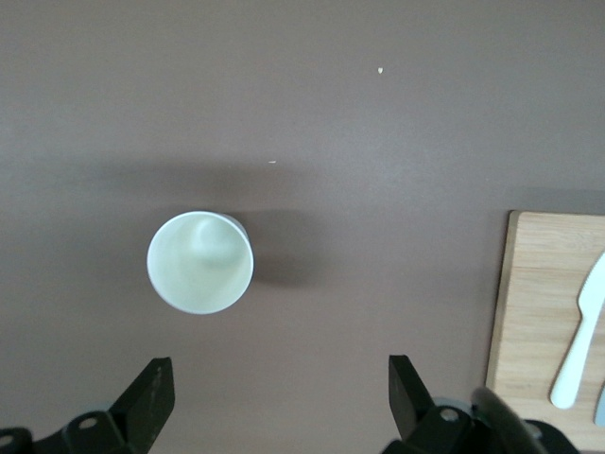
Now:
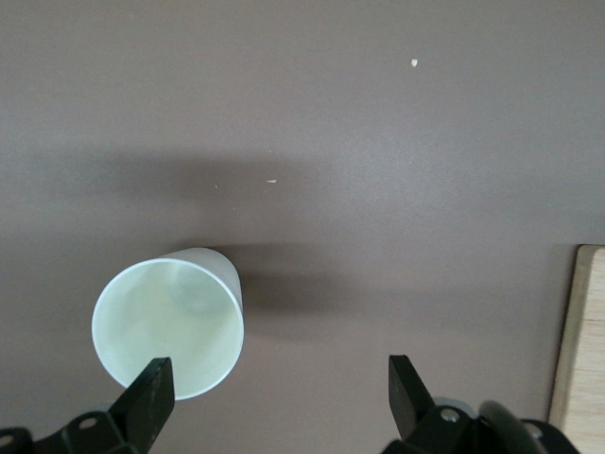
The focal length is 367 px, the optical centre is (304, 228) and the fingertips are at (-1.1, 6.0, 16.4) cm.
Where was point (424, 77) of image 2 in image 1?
[388, 81]
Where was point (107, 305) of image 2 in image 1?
[154, 252]
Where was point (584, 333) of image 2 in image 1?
[513, 277]
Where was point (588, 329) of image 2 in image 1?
[516, 274]
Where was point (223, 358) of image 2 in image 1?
[236, 292]
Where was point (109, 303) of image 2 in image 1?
[155, 250]
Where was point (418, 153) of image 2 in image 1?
[385, 141]
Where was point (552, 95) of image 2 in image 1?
[487, 92]
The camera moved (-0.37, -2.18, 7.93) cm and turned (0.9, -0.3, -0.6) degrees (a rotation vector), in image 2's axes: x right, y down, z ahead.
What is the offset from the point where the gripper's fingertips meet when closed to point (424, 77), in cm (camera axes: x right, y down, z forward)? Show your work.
In image 1: (388, 81)
Lens distortion: small
With the camera's turn undone = (388, 81) rotated by (-0.9, 0.3, 0.6) degrees = (391, 88)
Shift in x = 391 - 424 = -33 px
Pixels from centre = 391 - 304 = 87 px
Depth = (focal length * move right - pixels from centre * move ahead) / shift = (367 * (-0.37) - 87 * 7.93) / (-33) = (-135.79 - 689.91) / (-33) = -825.7 / (-33) = 25.0 cm
Right of the camera ≈ 8.3 cm
Down from the camera ≈ -10.4 cm
From the fingertips = (right, down, depth) - fingertips = (8.3, -10.4, 25.0) - (-1.1, 6.0, 16.4) = (9.4, -16.4, 8.6) cm
Between the fingers? no
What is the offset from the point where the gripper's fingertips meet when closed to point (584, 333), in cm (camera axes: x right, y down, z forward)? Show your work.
In image 1: (513, 277)
Lens distortion: small
With the camera's turn undone = (513, 277) rotated by (-0.9, 0.3, 0.6) degrees = (515, 285)
Shift in x = 515 - 584 = -69 px
Pixels from centre = 515 - 304 = 211 px
Depth = (focal length * move right - pixels from centre * move ahead) / shift = (367 * (-0.37) - 211 * 7.93) / (-69) = (-135.79 - 1673.23) / (-69) = -1809.02 / (-69) = 26.2 cm
Right of the camera ≈ 20.2 cm
Down from the camera ≈ 7.6 cm
From the fingertips = (right, down, depth) - fingertips = (20.2, 7.6, 26.2) - (-1.1, 6.0, 16.4) = (21.3, 1.6, 9.8) cm
Between the fingers? no
